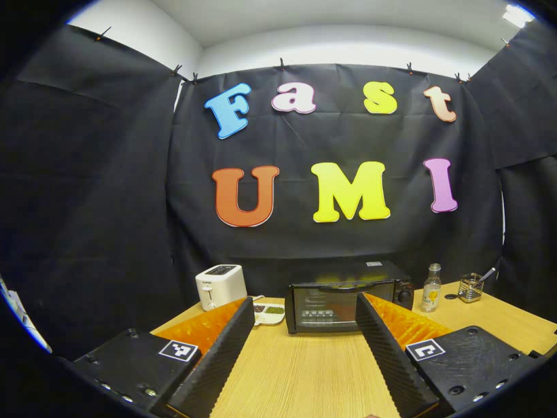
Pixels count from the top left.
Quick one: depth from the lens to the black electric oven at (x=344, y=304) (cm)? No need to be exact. Maybe 50 cm.
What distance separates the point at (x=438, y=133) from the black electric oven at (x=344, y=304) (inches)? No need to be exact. About 40 in.
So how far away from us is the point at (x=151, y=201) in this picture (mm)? 864 mm from the camera.
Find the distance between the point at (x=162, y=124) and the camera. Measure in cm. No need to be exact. Depth: 92 cm.
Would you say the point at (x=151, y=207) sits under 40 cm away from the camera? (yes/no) no
